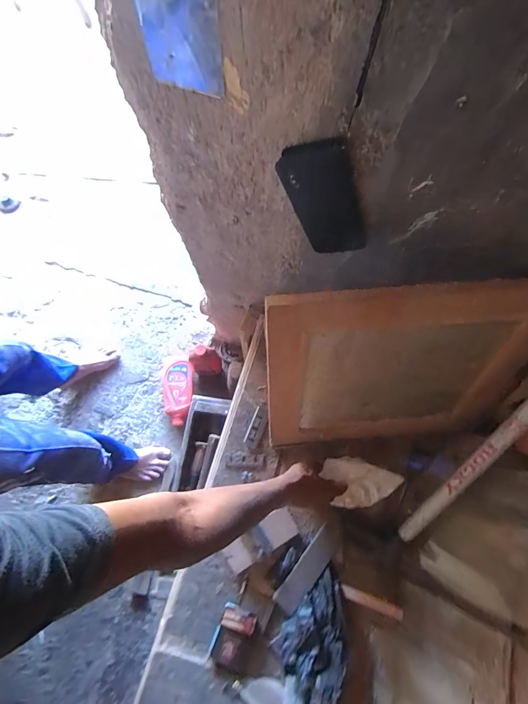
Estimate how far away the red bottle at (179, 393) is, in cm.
120.7
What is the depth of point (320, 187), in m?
0.447
